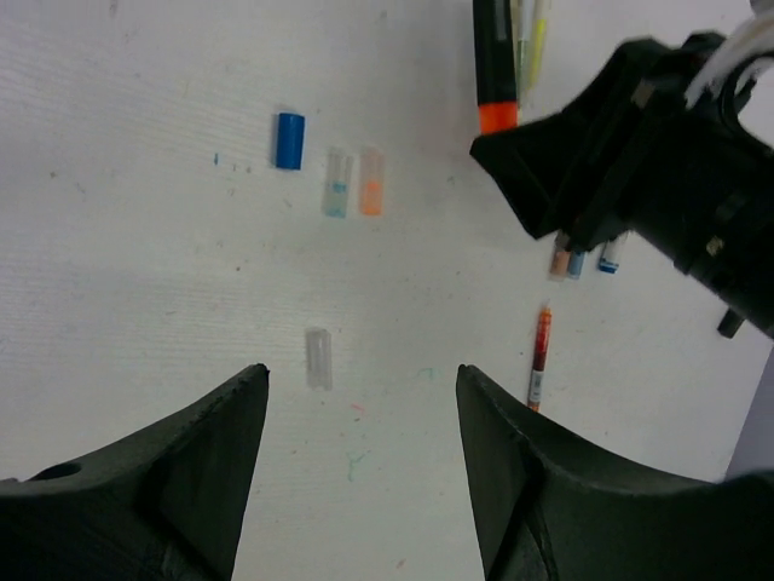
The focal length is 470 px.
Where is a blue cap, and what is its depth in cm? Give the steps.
Pixel: (292, 124)
Edges: (288, 168), (292, 114)
Apparent size = √((292 - 288)² + (168 - 114)²) = 54 px
True size ≈ 3.0 cm
Depth = focal length · true size / apparent size = 470 · 3.0 / 54 = 26.1 cm
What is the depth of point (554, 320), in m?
0.42
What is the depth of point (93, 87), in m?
0.23
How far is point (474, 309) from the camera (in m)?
0.38
